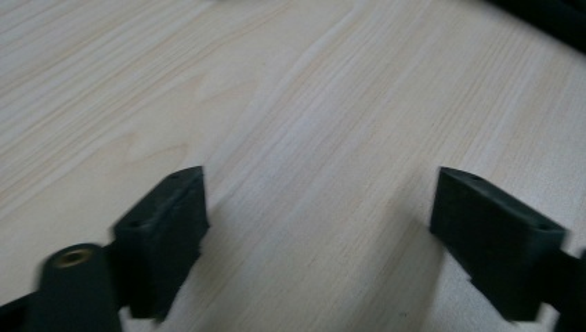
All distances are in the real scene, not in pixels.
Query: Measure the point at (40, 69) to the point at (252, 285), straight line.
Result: 139 millimetres
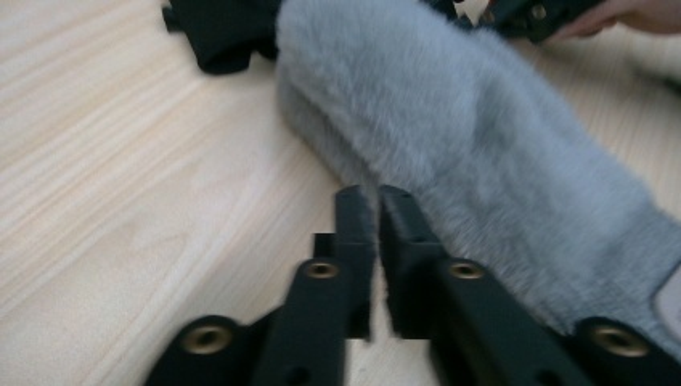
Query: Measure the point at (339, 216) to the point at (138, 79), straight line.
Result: 160 millimetres
